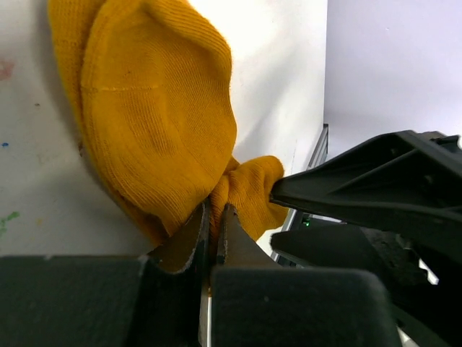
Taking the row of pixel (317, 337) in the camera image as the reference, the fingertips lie above it.
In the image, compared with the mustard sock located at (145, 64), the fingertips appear lower.
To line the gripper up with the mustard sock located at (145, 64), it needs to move 2.4 cm to the left.
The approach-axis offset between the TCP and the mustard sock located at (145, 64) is 1.0 cm.
